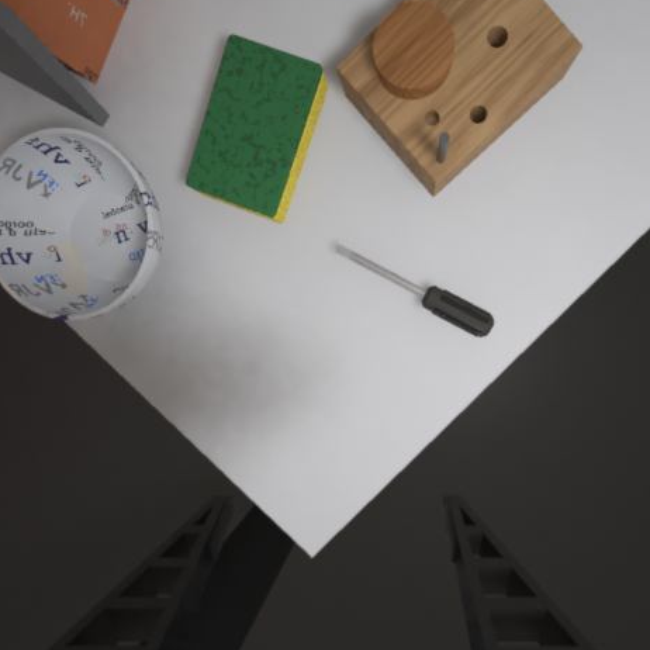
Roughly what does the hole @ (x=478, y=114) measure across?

about 10 millimetres

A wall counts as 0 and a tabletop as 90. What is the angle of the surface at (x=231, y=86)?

about 90 degrees

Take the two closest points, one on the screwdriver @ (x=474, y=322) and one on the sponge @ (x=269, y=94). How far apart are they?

about 44 millimetres

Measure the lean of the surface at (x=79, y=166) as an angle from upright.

about 37 degrees

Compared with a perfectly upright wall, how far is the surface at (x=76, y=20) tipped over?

about 0 degrees

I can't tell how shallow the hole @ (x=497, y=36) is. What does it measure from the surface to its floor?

about 17 millimetres

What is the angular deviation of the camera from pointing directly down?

about 12 degrees

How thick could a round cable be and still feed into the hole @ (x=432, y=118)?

about 9 millimetres

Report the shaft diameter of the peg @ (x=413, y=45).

about 46 millimetres

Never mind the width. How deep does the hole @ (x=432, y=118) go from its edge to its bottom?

about 9 millimetres

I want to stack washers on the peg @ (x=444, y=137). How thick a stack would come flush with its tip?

about 32 millimetres

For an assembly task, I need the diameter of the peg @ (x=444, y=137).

about 6 millimetres

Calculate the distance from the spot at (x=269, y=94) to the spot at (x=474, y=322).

about 196 millimetres

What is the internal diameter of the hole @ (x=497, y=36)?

about 12 millimetres

